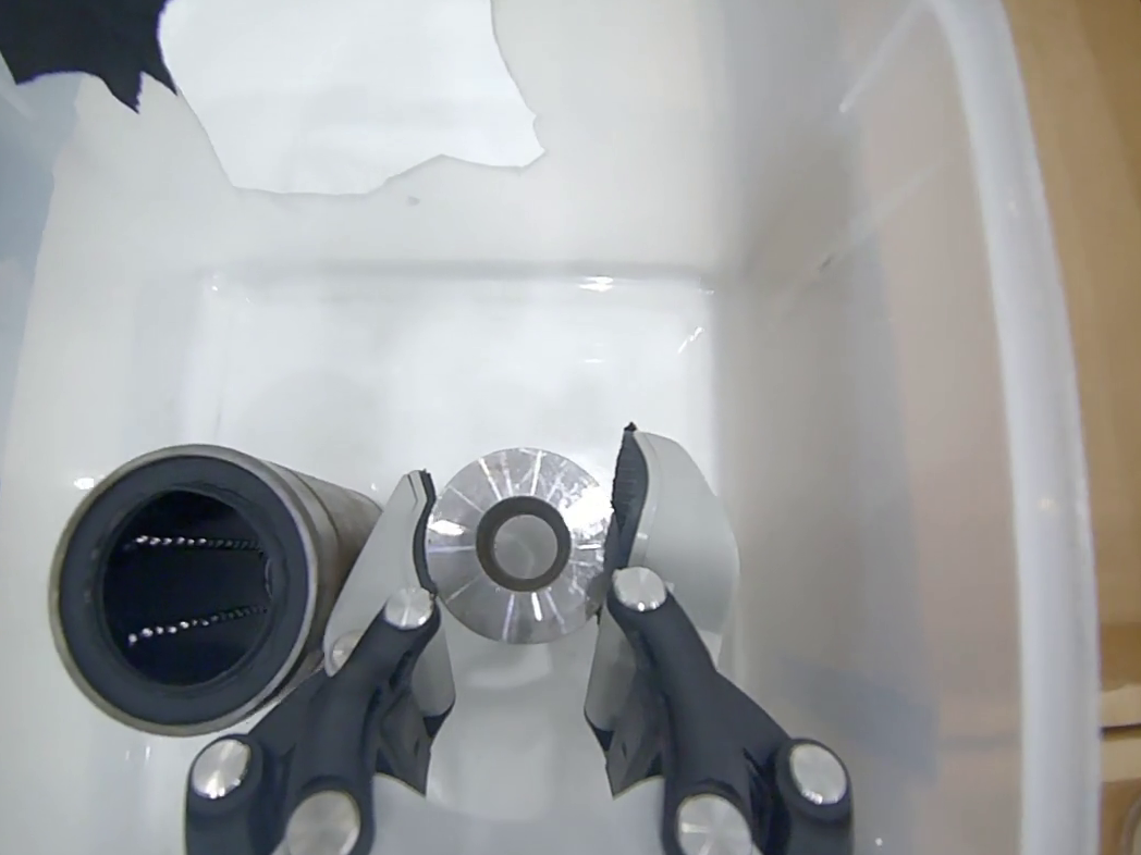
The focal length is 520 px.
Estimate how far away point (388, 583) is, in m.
0.098
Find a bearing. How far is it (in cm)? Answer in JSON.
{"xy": [176, 602], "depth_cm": 10.5}
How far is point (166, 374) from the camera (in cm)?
16.5
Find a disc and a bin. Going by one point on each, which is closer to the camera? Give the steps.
Disc: pixel (516, 561), depth ≈ 11.1 cm
Bin: pixel (1017, 378), depth ≈ 6.8 cm
Depths: 6.8 < 11.1
Answer: bin
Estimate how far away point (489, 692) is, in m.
0.155
